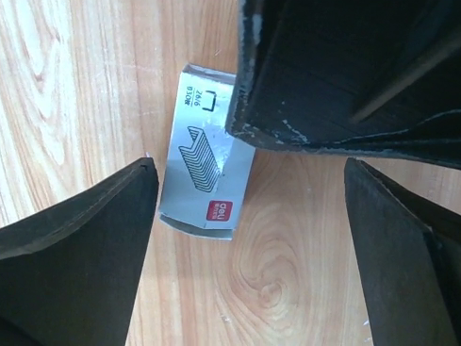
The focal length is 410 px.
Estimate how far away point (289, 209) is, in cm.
16.5
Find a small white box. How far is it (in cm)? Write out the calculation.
Location: (209, 158)
Opposite edges: (168, 146), (252, 159)
Size in the image = sqrt((252 - 168)**2 + (159 - 146)**2) = 85 px
Physical size ~ 2.9 cm
Distance = focal length * physical size / size in the image = 410 * 2.9 / 85 = 14.0 cm
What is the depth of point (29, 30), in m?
0.143
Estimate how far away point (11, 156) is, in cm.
16.1
